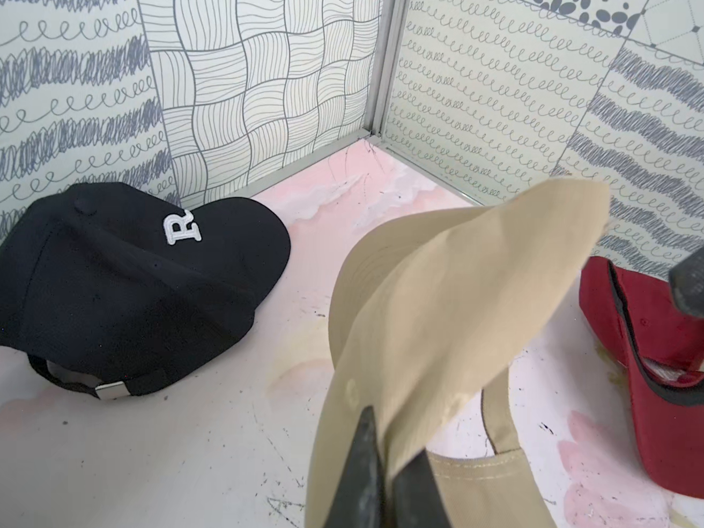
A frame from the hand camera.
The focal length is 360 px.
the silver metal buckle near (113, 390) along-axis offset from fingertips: 5 inches
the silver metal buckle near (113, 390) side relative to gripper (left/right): left
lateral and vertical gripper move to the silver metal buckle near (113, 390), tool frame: 8 inches to the left, 6 inches down
